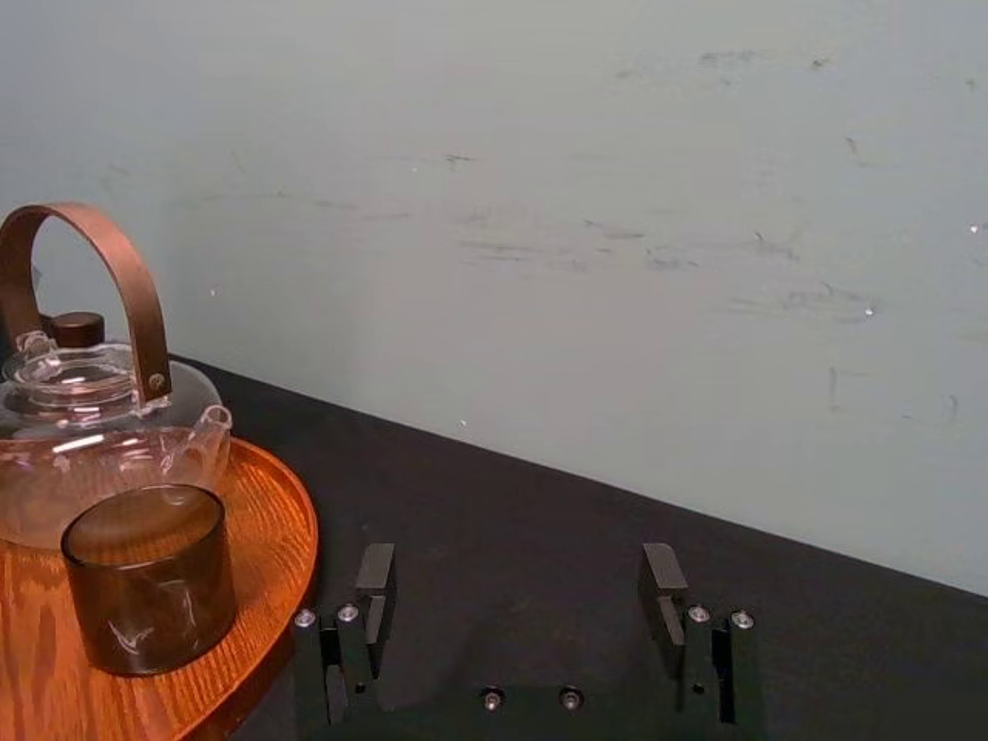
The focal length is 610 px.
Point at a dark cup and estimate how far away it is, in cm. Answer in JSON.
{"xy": [128, 587], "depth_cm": 24.6}
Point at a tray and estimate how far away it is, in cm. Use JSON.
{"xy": [53, 698], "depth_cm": 25.2}
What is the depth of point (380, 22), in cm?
43.6
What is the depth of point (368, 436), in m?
0.496
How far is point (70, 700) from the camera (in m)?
0.252
